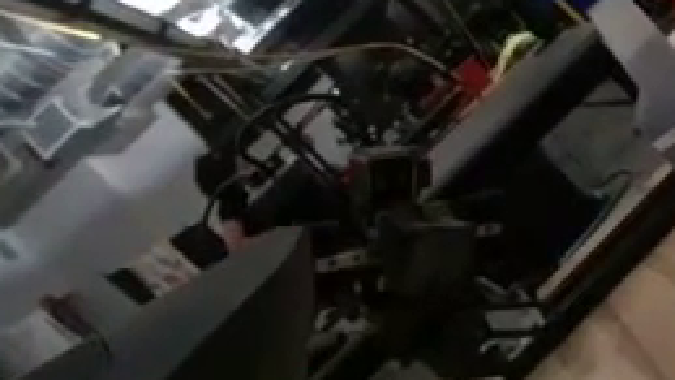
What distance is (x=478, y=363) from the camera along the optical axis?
802 mm

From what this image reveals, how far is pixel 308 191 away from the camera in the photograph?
0.729 m

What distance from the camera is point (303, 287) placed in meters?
0.105

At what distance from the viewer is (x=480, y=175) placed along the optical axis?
1195 mm

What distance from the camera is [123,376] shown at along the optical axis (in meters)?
0.071

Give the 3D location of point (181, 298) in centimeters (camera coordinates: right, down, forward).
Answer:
(-1.5, 1.0, 8.6)

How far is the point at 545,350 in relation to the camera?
2.562 feet

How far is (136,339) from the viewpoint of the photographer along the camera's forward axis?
0.079 meters

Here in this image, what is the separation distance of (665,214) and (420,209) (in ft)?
0.809

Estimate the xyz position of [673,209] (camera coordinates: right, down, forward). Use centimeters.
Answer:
(32.0, 2.0, 77.3)

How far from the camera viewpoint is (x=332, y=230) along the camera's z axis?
0.717 meters

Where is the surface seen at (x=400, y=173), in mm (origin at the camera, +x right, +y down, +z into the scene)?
(55, -15, 715)

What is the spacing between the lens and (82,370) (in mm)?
74
